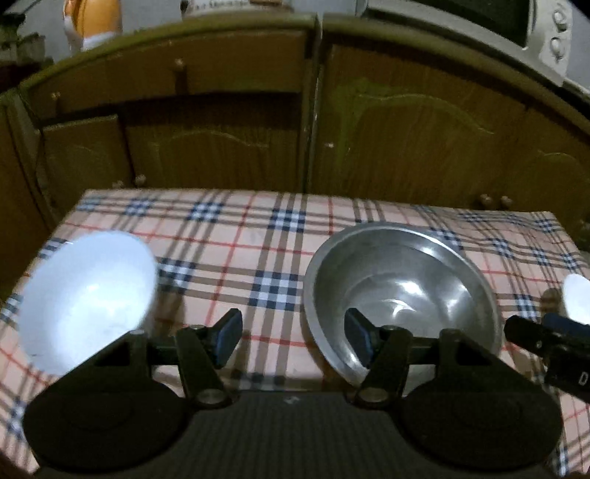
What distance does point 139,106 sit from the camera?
420 millimetres

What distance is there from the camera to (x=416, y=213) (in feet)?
1.143

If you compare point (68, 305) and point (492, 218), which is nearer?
point (68, 305)

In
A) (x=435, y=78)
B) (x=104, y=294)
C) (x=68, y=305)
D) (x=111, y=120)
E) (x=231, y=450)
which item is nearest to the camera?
(x=231, y=450)

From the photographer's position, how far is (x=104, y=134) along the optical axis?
17.64 inches

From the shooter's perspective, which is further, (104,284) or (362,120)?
(362,120)

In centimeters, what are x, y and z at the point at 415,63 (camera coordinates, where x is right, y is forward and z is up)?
(19.2, 32.8, 29.7)

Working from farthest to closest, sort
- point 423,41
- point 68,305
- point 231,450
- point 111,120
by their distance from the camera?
point 111,120 > point 423,41 > point 68,305 > point 231,450

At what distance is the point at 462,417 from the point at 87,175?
764mm

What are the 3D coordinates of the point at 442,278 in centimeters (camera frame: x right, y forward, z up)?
(14.1, 23.4, -2.6)

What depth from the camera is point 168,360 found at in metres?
0.087

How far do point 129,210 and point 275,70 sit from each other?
0.295 meters

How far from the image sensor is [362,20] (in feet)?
0.980

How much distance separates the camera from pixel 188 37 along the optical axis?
1.051 ft

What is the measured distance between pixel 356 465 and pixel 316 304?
0.148m

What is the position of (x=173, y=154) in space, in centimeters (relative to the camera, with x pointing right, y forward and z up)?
(-24.3, 49.2, 19.5)

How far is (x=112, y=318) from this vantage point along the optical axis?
7.35 inches

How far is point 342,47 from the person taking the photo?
0.332 metres

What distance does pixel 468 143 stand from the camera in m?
0.398

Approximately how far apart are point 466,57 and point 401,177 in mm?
263

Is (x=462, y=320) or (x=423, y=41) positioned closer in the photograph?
(x=462, y=320)

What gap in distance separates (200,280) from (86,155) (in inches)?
20.93

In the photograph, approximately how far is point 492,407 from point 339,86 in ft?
1.478
